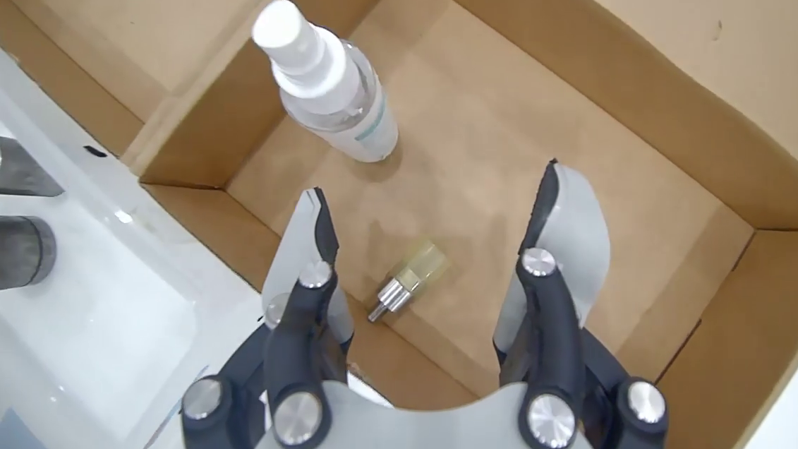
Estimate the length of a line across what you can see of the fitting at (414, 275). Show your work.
Real span ≈ 6.0 cm
Endpoints: (371, 321), (439, 250)
Span in pixels = √((439 − 371)² + (321 − 250)²) = 98 px
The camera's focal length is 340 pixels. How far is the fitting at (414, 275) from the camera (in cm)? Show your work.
Distance = focal length × real span ÷ span in pixels = 340 × 6.0 ÷ 98 = 20.8 cm
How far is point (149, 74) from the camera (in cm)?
23.4
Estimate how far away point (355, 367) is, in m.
0.153
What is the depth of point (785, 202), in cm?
18.0
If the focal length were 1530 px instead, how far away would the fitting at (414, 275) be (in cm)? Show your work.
Distance = focal length × real span ÷ span in pixels = 1530 × 6.0 ÷ 98 = 93.7 cm
